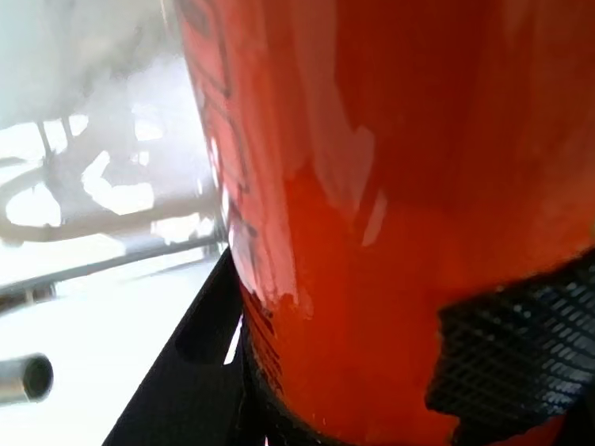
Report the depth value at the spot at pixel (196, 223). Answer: ~0.470m
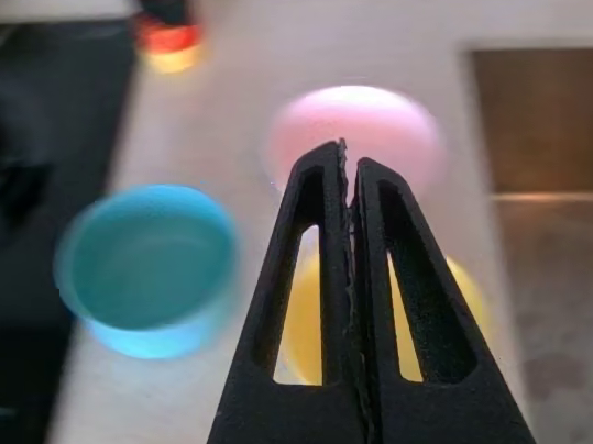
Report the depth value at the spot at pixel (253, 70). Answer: ~0.623m
